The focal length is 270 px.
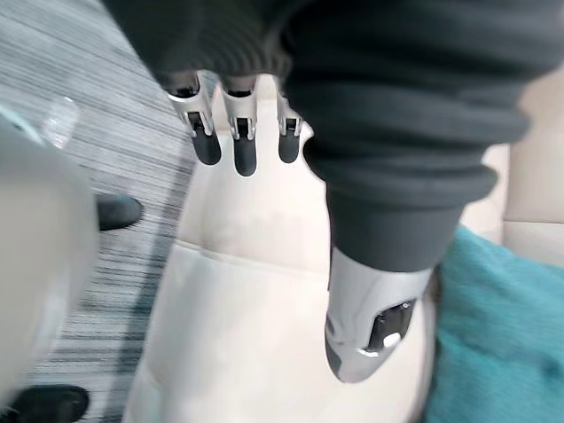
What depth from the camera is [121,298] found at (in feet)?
1.755

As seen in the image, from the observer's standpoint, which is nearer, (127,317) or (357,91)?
(357,91)

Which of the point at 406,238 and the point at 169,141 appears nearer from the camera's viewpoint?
the point at 406,238

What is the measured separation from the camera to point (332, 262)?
79mm

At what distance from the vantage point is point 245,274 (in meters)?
0.269

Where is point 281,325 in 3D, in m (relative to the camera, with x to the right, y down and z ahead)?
(-0.001, 0.107, 0.248)

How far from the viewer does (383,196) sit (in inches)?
2.36

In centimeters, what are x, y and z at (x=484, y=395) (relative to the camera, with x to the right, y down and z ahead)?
(23.1, 21.0, 29.2)

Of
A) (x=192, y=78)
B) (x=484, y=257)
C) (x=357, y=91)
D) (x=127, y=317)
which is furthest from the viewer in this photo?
(x=127, y=317)

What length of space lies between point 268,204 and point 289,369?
0.157m

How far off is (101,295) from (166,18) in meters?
0.591

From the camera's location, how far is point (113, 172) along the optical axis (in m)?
0.550

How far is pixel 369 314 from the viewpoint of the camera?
0.251ft

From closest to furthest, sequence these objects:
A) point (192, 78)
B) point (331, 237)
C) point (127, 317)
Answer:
point (331, 237) → point (192, 78) → point (127, 317)

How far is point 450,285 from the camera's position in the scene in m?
0.341

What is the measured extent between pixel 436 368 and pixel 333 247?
0.358 meters

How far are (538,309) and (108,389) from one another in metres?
0.696

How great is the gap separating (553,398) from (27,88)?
2.975 ft

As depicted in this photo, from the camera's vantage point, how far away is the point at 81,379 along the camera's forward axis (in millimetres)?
490

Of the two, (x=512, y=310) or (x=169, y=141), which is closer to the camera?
(x=512, y=310)

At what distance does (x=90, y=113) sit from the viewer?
55.0cm

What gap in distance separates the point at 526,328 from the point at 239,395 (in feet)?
1.044

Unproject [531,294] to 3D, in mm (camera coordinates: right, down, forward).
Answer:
(285, 95, 295)
